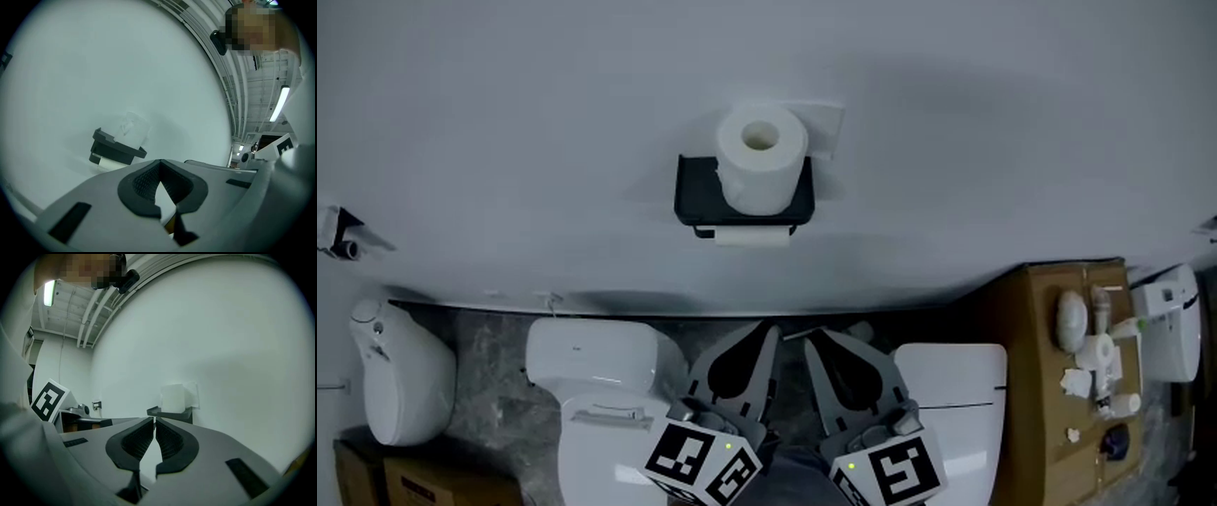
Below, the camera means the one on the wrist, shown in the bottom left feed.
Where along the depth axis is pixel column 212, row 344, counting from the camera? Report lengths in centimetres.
24.0 centimetres
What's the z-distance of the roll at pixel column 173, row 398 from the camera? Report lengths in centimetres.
24.7 centimetres
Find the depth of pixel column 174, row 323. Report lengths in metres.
0.340 metres
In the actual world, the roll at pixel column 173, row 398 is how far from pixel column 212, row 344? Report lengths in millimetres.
262 millimetres
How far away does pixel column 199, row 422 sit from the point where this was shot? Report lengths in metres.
0.246 metres
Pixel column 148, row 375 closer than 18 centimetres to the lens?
no
